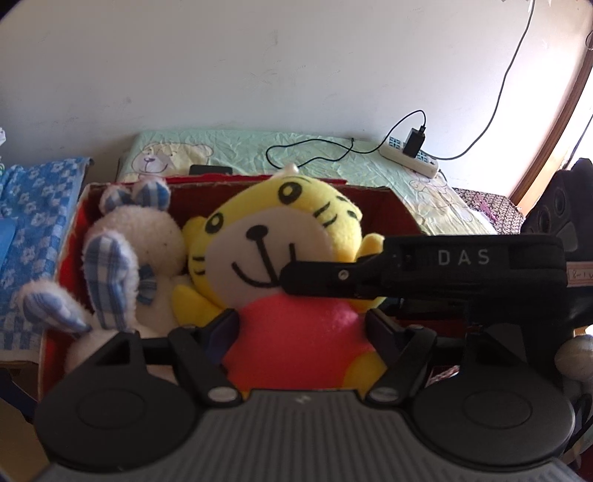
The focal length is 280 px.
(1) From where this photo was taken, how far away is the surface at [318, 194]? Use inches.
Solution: 6.2 in
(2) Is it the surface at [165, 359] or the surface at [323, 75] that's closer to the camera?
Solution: the surface at [165, 359]
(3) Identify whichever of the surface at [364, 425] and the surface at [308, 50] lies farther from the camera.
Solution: the surface at [308, 50]
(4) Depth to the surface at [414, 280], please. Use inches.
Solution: 3.6 in
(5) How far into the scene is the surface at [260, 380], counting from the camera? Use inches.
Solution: 4.7 in
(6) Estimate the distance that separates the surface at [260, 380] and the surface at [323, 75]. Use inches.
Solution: 24.0 in
